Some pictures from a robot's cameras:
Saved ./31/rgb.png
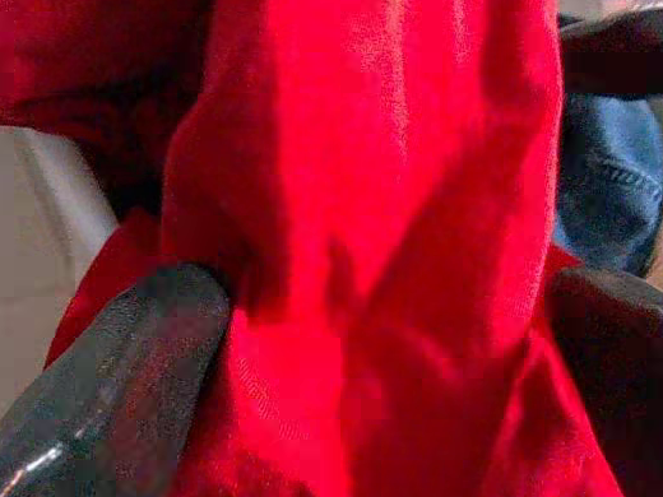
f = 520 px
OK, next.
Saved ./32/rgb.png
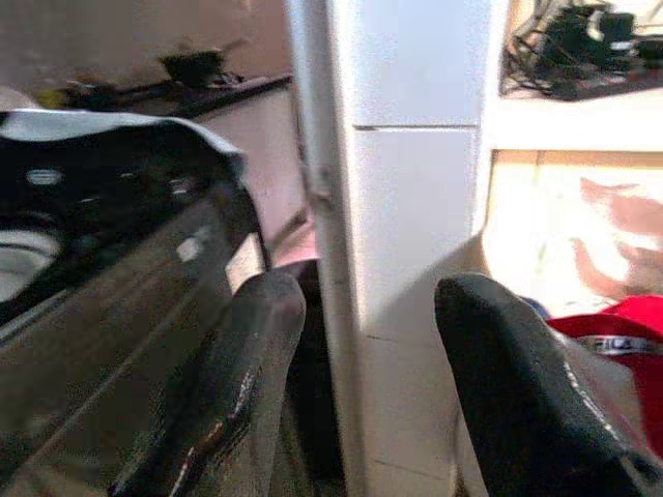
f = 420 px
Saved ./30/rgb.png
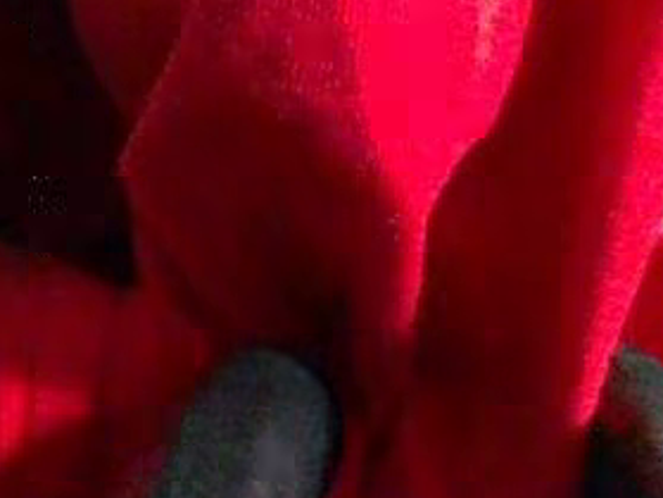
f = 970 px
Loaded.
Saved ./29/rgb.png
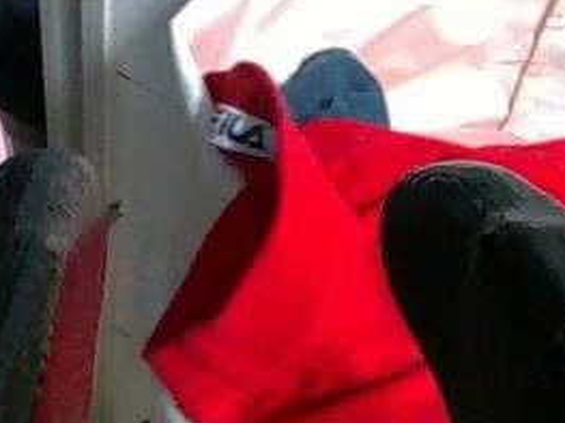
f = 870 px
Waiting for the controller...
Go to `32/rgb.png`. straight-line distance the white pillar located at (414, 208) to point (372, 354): 23.6 cm.
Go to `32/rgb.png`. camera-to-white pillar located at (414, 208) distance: 45.0 cm.
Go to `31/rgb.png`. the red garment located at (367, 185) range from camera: 8.7 cm.
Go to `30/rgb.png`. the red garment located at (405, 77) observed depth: 7.8 cm.
